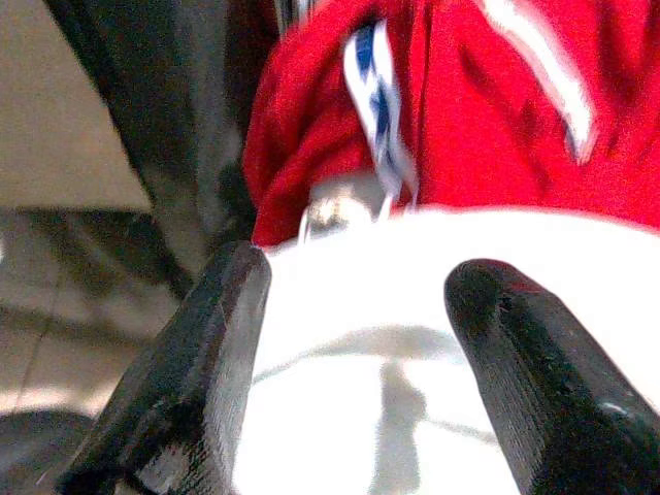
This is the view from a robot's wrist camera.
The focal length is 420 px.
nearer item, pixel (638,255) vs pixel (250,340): Pixel (250,340)
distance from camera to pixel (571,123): 153 mm
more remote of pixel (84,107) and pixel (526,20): Pixel (84,107)
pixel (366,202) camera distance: 190 mm
